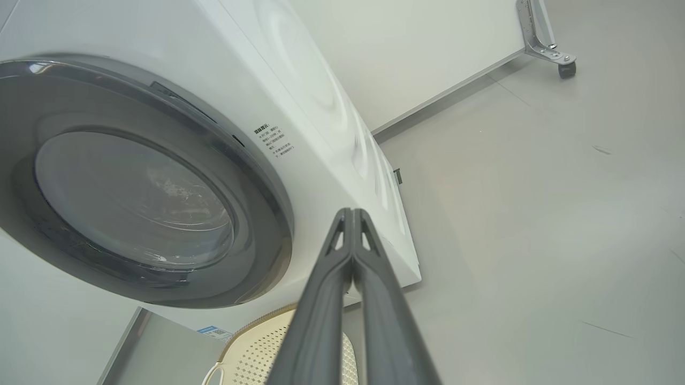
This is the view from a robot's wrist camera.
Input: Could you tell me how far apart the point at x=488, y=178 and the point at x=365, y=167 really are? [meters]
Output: 0.331
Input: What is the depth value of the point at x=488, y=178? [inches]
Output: 25.0
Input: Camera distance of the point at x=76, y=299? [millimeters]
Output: 901
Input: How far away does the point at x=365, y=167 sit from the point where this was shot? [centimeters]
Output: 51.5
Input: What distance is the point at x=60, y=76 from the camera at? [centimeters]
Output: 26.3
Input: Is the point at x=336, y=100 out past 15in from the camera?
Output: Yes.
